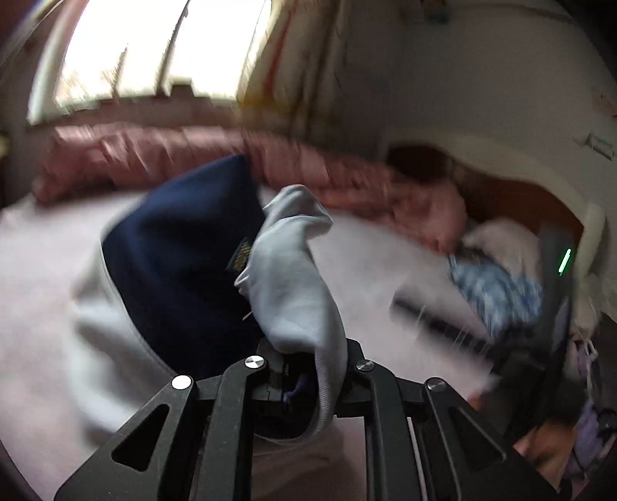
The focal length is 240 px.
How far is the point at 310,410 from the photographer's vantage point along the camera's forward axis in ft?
0.235

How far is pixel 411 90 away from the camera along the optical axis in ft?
3.896

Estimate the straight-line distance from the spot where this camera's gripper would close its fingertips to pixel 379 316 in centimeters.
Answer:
24.2

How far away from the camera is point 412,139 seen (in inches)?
48.98

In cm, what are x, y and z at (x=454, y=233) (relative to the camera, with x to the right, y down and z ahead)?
(49.1, -8.0, 68.0)

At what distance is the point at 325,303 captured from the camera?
89 mm

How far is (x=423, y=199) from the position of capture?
2.512ft

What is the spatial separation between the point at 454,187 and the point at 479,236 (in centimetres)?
33.4

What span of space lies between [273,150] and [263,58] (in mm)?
520

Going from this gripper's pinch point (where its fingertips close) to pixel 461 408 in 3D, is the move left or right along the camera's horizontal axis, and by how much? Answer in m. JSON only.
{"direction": "right", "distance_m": 0.046}

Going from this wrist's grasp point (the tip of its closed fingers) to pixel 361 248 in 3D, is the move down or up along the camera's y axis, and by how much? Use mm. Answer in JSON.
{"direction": "up", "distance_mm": 57}

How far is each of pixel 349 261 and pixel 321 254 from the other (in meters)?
0.060

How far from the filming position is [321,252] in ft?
1.616

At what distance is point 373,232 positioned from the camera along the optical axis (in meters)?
0.683

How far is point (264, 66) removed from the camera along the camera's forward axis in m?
0.815

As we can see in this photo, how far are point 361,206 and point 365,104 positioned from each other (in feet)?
3.195

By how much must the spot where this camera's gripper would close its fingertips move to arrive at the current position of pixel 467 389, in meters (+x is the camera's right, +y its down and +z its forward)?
(0.205, 0.133, 0.086)

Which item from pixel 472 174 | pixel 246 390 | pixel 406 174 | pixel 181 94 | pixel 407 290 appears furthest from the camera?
pixel 406 174

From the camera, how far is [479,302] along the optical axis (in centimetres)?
37.5

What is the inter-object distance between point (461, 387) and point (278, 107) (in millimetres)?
1164

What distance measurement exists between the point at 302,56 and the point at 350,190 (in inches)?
28.03

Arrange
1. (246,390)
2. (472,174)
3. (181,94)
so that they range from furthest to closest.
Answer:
(472,174) > (181,94) > (246,390)

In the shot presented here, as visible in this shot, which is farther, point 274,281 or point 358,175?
point 358,175

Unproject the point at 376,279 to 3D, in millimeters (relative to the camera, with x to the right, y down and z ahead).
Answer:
(133, 41, 442)

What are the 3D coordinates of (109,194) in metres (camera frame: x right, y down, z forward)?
(-0.629, -0.203, 0.539)

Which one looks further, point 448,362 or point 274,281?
point 448,362
